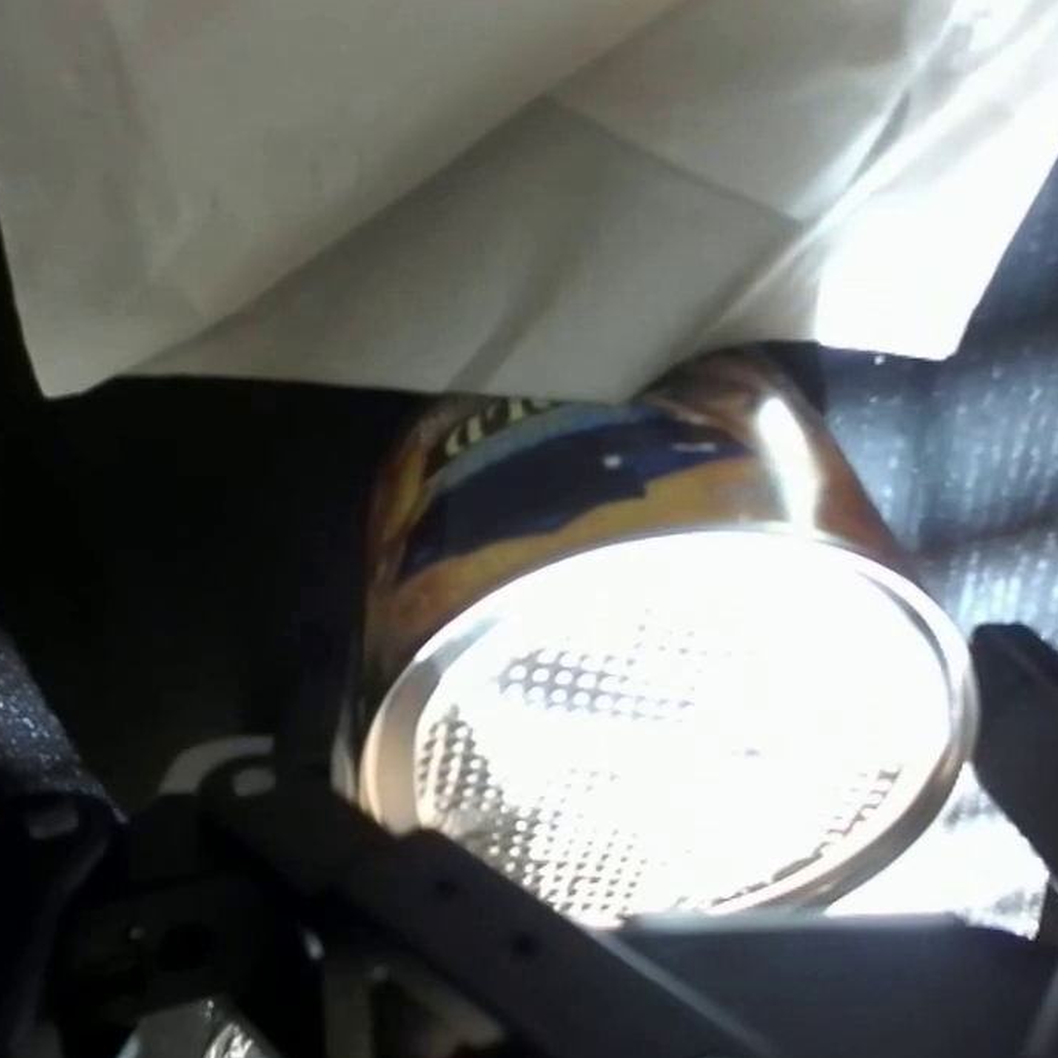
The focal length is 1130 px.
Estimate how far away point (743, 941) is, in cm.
9.4
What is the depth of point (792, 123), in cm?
14.7
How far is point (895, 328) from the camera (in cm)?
18.4
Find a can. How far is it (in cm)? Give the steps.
Location: (650, 607)
Endpoints: (363, 665), (941, 611)
Apparent size = √((941 − 363)² + (665 − 611)²) = 581 px
True size ≈ 7.5 cm
Distance = focal length × true size / apparent size = 1130 × 7.5 / 581 = 14.6 cm
